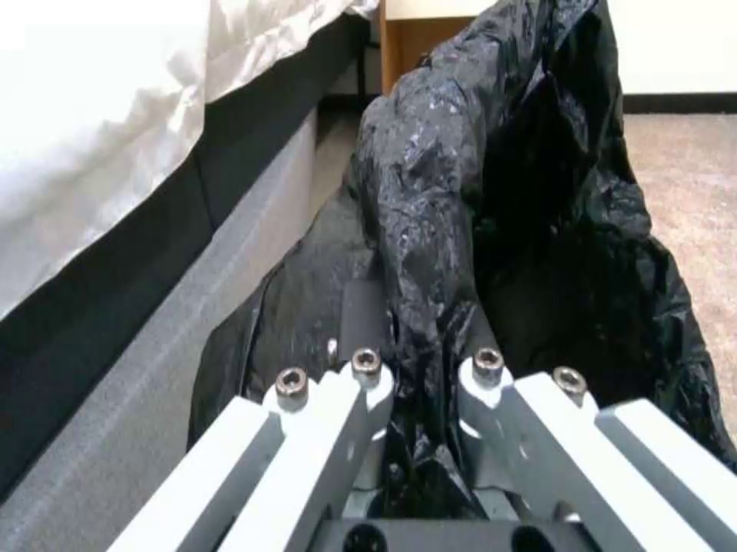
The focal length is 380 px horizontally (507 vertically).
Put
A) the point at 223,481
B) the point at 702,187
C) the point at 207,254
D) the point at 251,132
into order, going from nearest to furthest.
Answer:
the point at 223,481
the point at 207,254
the point at 251,132
the point at 702,187

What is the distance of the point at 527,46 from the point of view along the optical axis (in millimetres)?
161

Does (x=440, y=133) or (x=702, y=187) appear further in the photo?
(x=702, y=187)

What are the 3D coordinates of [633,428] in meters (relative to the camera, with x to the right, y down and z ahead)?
(0.053, 0.023, 0.074)

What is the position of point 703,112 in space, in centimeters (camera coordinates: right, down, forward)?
(103.4, -37.5, 113.6)

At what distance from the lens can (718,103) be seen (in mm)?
1118

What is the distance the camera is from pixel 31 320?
0.247 metres

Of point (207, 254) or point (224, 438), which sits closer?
point (224, 438)

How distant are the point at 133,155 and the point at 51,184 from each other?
68 mm

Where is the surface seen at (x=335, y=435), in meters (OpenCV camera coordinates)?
(-0.006, 0.024, 0.076)

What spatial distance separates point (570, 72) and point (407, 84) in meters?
0.079

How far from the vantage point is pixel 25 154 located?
0.182 metres

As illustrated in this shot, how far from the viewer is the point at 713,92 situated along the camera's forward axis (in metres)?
1.106

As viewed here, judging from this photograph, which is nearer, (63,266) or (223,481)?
(223,481)

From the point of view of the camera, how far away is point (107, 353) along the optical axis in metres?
0.313

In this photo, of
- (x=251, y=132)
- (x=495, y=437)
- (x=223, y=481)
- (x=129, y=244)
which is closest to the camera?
(x=223, y=481)

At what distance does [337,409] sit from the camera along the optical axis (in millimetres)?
81

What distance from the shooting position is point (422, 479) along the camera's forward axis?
0.100 meters

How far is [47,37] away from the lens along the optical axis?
18.0cm

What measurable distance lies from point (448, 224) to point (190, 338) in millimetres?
328

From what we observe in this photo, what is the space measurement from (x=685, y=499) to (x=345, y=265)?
102 mm

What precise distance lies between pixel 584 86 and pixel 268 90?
1.581ft

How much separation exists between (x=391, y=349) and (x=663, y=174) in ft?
3.590
